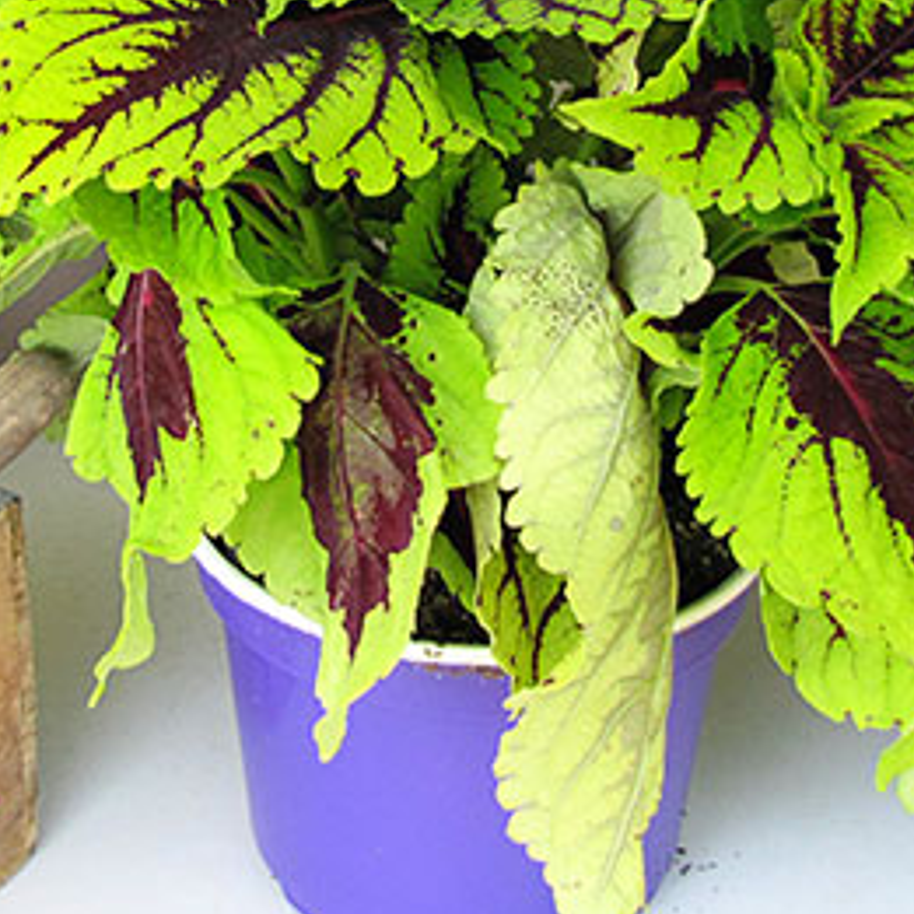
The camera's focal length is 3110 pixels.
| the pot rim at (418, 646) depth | 35.9 inches |
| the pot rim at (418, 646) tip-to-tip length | 6.4 inches |
